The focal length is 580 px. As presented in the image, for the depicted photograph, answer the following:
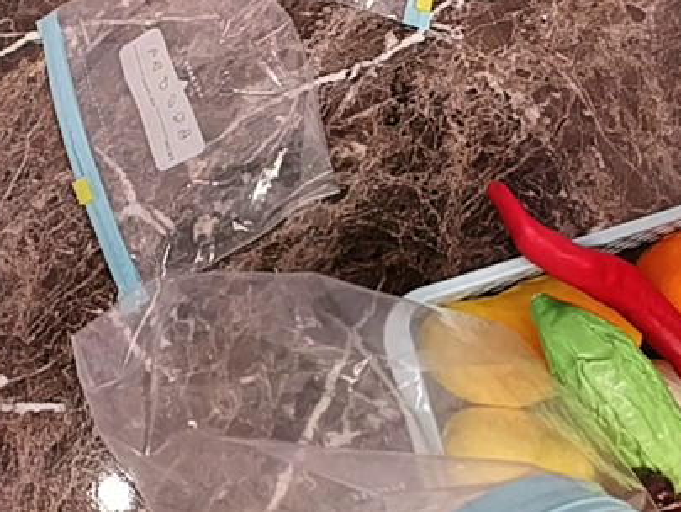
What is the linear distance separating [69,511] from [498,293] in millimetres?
251

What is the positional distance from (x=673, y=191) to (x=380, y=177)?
0.194 m

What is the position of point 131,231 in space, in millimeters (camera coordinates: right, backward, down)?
(-112, -296, -14)

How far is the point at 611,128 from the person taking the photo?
0.334m

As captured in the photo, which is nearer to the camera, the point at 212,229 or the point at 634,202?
the point at 212,229

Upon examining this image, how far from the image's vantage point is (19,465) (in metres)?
0.270

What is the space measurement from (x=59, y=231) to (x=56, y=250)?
10mm

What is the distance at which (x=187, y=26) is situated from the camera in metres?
0.308

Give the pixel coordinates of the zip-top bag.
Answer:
[249,411]

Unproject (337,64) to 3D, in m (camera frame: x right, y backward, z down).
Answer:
(-0.003, -0.326, -0.112)

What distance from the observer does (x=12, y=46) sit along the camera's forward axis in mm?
314

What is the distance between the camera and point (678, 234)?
269 millimetres

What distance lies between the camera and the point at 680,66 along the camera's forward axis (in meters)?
0.350

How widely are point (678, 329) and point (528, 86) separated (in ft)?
0.578

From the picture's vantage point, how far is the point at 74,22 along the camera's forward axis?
0.316 m

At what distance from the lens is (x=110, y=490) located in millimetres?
272

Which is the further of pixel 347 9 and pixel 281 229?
pixel 347 9
